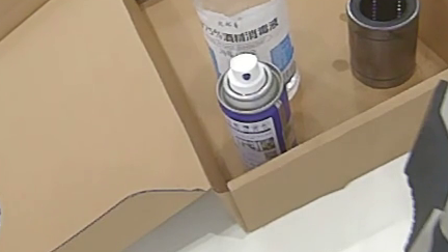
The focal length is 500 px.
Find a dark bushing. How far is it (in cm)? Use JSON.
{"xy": [384, 29], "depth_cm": 34.9}
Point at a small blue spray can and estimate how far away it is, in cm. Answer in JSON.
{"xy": [255, 110], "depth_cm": 30.4}
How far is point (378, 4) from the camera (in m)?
0.377
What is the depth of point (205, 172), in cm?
31.5
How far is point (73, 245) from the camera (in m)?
0.284
